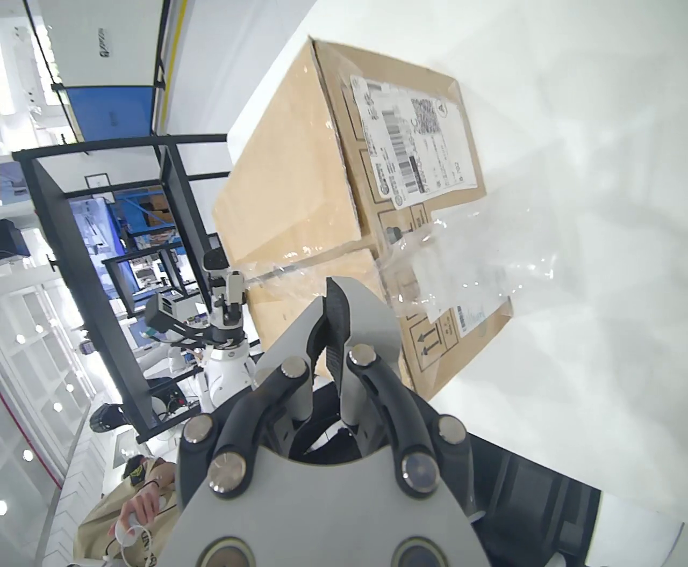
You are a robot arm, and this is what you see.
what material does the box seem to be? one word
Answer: cardboard
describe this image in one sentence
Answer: A grey and black gripper reaches toward a taped brown box with labels on a white surface, with a robot arm, black frames and a person holding a cup in the background.
camera to the shipping label @ (414, 140) distance pls
I need it in mm.
Answer: ~175 millimeters
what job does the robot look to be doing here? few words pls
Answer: handling or opening a parcel
